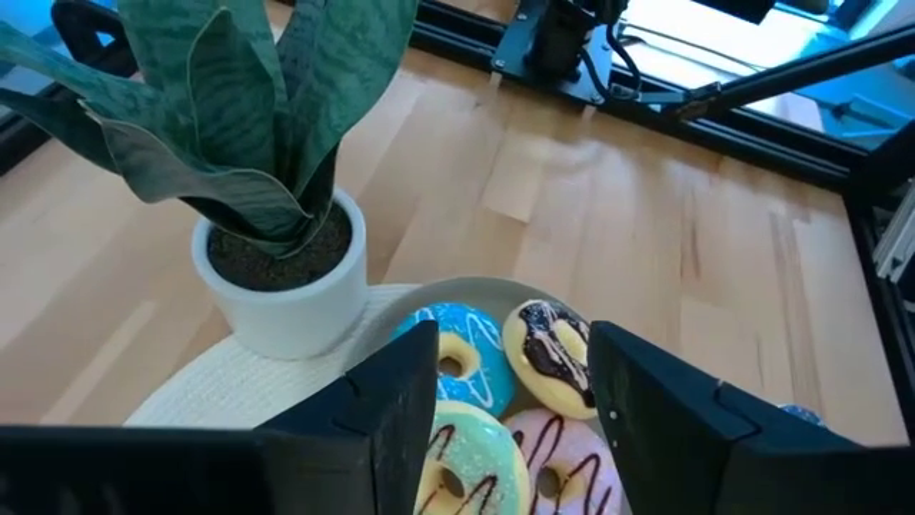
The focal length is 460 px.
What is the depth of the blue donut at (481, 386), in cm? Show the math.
Actual size ≈ 8.3 cm
Opposite edges: (428, 306), (503, 411)
Size in pixels = √((503 − 428)² + (411 − 306)²) = 129 px
Distance from the camera = focal length × actual size ÷ size in pixels = 460 × 8.3 ÷ 129 = 29.6 cm
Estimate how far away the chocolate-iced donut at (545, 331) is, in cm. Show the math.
Actual size ≈ 7.2 cm
Opposite edges: (542, 300), (552, 410)
Size in pixels = √((552 − 542)² + (410 − 300)²) = 110 px
Distance from the camera = focal length × actual size ÷ size in pixels = 460 × 7.2 ÷ 110 = 30.1 cm
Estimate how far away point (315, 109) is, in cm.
20.3
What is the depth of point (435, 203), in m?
0.410
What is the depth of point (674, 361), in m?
0.082
